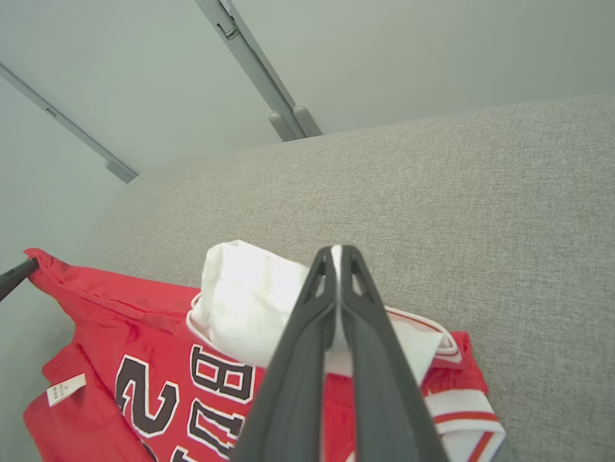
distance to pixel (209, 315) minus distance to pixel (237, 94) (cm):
-58.7
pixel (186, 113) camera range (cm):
85.9
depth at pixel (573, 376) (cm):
12.7
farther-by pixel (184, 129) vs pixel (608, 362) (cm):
80.0
